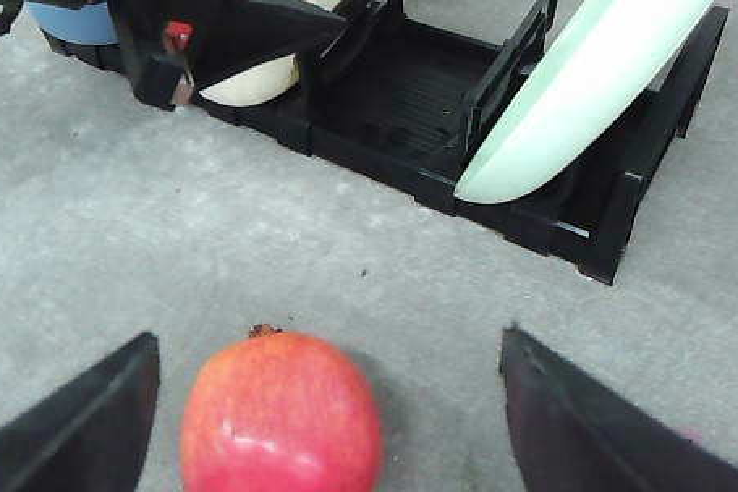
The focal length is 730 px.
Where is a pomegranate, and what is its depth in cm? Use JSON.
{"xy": [284, 442], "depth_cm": 25.1}
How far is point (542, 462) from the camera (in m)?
0.104
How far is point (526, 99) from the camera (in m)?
0.389
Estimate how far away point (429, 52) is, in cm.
45.6
